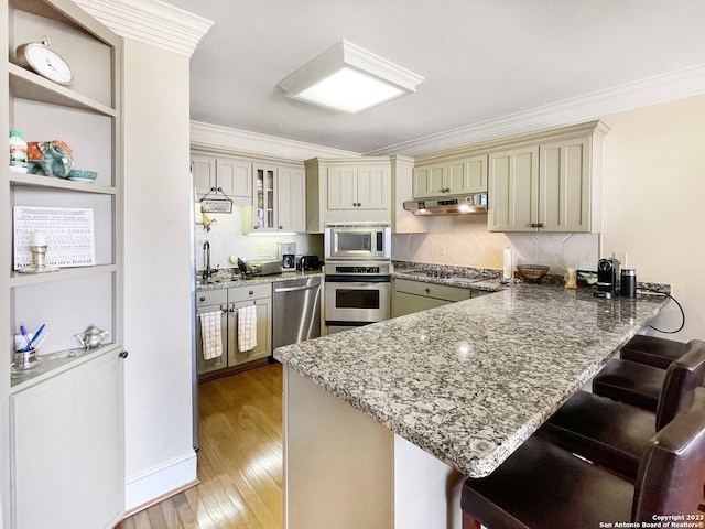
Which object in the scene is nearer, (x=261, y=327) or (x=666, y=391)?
(x=666, y=391)

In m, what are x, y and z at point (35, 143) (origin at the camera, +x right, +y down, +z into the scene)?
(-1.21, -0.46, 1.32)

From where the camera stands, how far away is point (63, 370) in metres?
1.31

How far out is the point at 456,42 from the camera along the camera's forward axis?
2027mm

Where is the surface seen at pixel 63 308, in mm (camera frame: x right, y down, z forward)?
(-1228, 185, 1466)

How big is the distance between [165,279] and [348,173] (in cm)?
272

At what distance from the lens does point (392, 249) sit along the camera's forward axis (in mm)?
4727

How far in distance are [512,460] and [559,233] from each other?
2.69 m

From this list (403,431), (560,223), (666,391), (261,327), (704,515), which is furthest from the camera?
(261,327)

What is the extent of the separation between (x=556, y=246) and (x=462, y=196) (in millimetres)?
983

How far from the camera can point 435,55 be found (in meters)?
2.18

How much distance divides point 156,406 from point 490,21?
8.72ft

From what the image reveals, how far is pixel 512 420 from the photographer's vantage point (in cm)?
76

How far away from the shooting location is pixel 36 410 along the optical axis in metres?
1.21

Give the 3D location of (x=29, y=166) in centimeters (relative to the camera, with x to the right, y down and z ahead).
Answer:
(-122, -37, 130)

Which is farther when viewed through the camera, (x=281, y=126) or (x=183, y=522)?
(x=281, y=126)

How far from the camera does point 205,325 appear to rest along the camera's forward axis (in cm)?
307

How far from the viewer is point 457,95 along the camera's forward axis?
2.81 m

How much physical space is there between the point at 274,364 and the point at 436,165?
2793mm

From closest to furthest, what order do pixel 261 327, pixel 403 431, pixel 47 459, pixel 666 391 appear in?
1. pixel 403 431
2. pixel 666 391
3. pixel 47 459
4. pixel 261 327

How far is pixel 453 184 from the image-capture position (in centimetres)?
364

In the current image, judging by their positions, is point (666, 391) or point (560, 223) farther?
point (560, 223)

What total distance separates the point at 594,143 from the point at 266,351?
3.46 m
